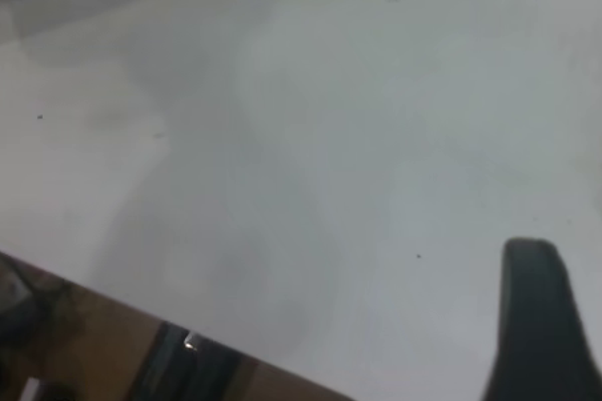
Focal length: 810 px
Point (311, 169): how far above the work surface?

It's 0.0 centimeters up.

